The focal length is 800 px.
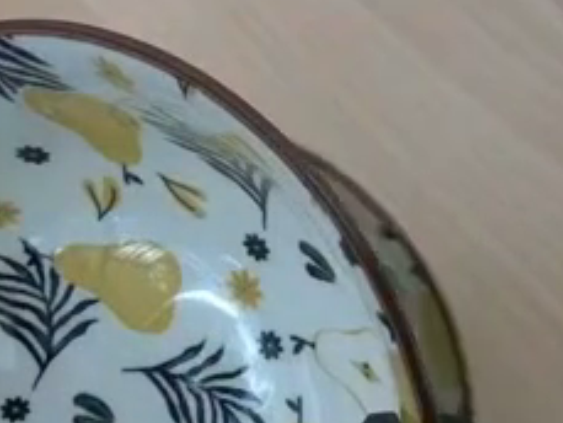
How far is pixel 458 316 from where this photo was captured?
18.3cm

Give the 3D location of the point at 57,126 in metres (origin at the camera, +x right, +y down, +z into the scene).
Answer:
(-0.038, -0.014, 0.142)

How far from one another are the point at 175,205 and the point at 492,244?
7.8 cm

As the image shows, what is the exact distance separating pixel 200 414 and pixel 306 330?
2.9 centimetres

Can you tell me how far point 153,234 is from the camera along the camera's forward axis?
0.483ft

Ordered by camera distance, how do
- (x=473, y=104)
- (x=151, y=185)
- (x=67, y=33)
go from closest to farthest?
(x=67, y=33) < (x=151, y=185) < (x=473, y=104)

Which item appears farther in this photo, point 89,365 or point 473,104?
point 473,104

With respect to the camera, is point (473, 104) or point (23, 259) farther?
point (473, 104)

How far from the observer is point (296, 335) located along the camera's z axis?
0.135 meters

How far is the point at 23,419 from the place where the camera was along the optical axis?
156 mm

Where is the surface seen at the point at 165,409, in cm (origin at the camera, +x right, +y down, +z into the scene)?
(-2.1, 3.7, 14.9)

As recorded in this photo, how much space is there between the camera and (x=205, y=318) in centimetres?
14.6

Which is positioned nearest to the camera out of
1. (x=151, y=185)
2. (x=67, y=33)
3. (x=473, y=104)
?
(x=67, y=33)

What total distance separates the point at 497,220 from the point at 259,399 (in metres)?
0.075

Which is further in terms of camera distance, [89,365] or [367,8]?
[367,8]

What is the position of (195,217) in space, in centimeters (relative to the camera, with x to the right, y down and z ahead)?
(-1.5, 0.1, 14.2)

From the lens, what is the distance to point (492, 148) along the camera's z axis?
0.184 metres

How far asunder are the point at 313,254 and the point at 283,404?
0.029 metres

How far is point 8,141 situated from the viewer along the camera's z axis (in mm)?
144

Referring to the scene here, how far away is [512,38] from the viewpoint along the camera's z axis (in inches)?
7.27

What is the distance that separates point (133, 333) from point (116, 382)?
10mm

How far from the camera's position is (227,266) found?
5.60 inches
